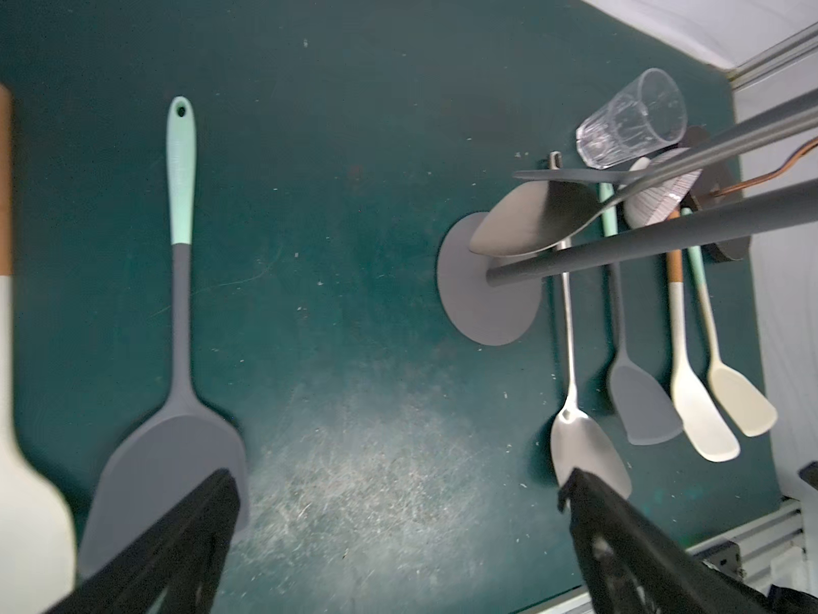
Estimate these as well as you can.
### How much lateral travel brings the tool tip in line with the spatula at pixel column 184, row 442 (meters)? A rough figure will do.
0.16m left to line up with the spatula at pixel column 184, row 442.

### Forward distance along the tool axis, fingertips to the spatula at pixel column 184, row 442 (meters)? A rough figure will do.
Around 0.12m to go.

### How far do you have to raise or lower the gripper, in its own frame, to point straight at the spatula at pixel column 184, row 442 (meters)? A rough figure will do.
The up/down offset of the spatula at pixel column 184, row 442 from the tool axis, in the end effector's frame, is 0.12m down.

